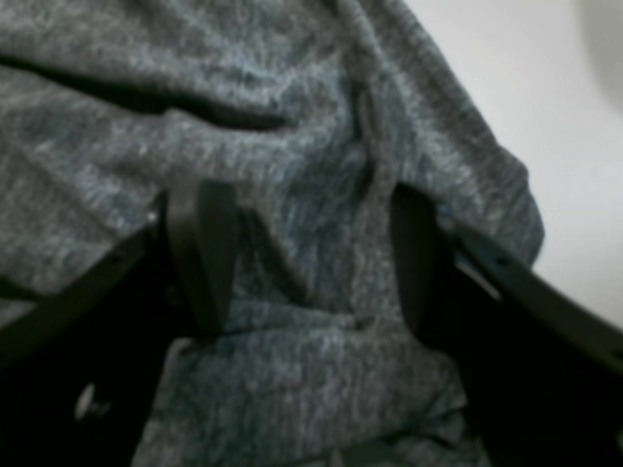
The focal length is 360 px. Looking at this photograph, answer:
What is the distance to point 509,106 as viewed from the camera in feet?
0.43

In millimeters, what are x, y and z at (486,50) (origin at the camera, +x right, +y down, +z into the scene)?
(68, -71, 138)

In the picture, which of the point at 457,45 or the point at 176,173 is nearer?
the point at 176,173

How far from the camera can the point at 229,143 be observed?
0.10 m

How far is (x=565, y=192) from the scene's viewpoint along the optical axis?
0.409ft

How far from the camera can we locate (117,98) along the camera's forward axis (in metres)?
0.11

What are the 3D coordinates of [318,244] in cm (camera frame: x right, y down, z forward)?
(0.2, 0.3, 10.1)

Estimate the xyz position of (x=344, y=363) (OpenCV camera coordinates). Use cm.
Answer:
(0.8, 3.2, 8.7)

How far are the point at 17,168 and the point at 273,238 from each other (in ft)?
0.27

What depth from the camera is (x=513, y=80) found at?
0.443 ft

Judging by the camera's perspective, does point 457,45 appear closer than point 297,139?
No

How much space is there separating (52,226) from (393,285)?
0.10 m

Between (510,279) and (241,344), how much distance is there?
0.209 ft

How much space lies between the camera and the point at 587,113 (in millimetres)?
134

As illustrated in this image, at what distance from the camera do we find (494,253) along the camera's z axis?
7.3cm

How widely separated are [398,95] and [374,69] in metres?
0.01

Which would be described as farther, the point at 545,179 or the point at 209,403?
the point at 545,179

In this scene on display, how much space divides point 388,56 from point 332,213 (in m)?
0.06

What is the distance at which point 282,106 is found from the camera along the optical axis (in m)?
0.11

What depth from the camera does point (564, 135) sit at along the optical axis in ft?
0.43

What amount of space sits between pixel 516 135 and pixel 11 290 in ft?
0.55
